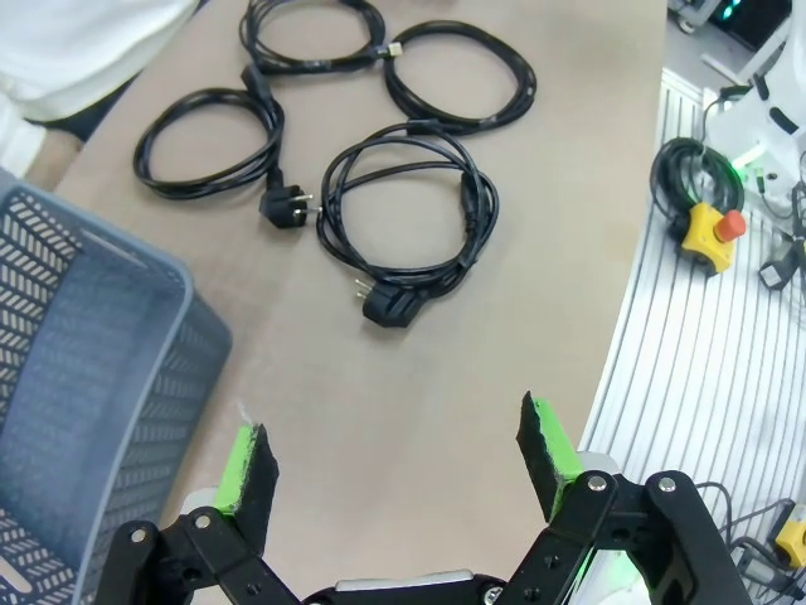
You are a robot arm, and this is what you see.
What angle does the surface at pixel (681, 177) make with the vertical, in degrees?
80°.
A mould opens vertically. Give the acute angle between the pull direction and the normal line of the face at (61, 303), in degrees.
3°.
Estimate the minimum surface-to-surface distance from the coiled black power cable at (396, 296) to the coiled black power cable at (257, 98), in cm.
3.9 cm.
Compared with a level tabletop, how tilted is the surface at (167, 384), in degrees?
85°.
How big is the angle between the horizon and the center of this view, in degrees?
74°.
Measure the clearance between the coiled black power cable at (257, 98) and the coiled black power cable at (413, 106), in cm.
11.0 cm.
